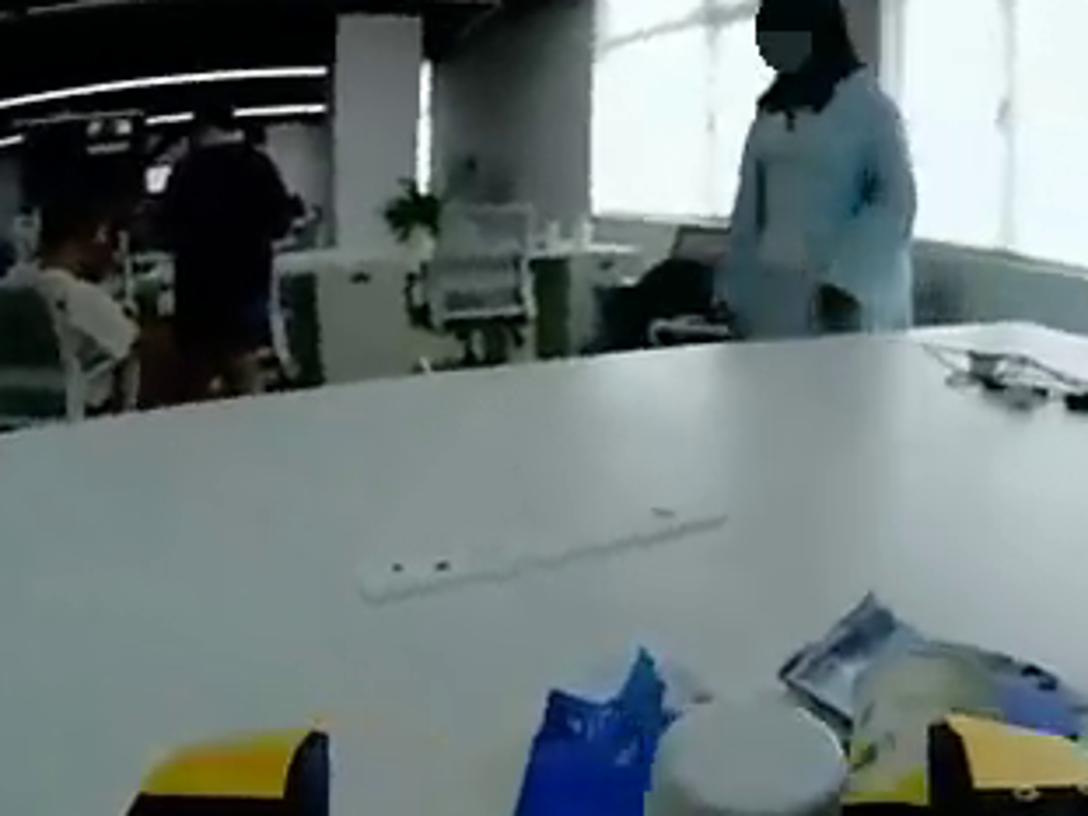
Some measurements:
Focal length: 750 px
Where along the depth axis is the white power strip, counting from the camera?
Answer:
~50.3cm
